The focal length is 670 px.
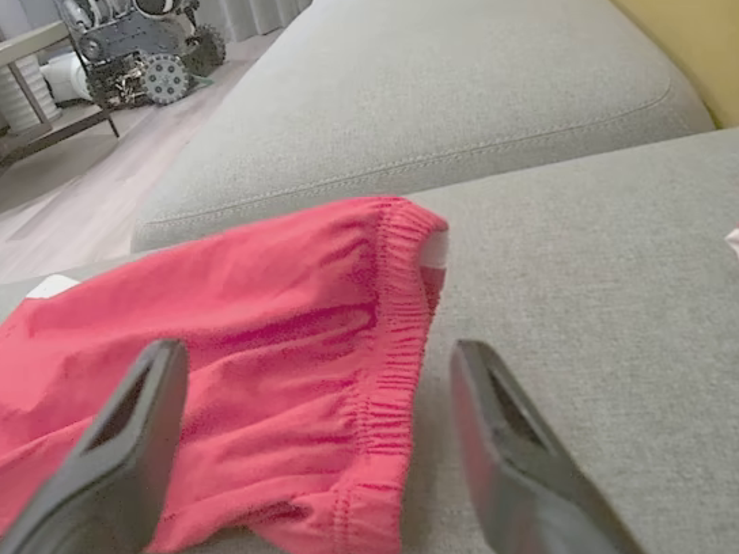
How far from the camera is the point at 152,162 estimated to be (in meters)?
2.073

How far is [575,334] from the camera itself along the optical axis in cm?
25.7

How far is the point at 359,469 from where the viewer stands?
0.196m

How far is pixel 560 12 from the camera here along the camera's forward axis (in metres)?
0.787

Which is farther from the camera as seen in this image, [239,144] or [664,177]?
[239,144]

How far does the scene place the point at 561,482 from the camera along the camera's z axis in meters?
0.079

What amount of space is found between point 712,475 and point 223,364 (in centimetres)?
15.1

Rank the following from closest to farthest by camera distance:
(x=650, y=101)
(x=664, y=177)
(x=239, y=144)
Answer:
(x=664, y=177)
(x=650, y=101)
(x=239, y=144)

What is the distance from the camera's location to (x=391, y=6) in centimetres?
105.5

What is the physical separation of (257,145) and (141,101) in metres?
2.491

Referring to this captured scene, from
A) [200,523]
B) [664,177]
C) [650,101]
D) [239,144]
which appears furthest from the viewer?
[239,144]

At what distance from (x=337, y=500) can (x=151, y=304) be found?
13.2cm

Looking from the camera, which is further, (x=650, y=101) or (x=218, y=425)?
(x=650, y=101)

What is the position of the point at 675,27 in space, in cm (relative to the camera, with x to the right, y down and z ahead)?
(29.5, -24.0, 68.4)

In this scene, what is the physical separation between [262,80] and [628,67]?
18.94 inches

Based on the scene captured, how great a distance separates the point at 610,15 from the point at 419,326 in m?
0.661

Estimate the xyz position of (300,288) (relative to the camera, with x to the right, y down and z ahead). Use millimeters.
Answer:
(-23, 4, 228)

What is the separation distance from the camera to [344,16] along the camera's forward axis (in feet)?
3.610

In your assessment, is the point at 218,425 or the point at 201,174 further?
the point at 201,174

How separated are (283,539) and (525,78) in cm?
52.4

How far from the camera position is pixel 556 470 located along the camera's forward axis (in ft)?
0.267

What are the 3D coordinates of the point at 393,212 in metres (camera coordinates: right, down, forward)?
(0.007, -0.021, 0.222)

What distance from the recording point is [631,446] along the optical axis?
0.683ft
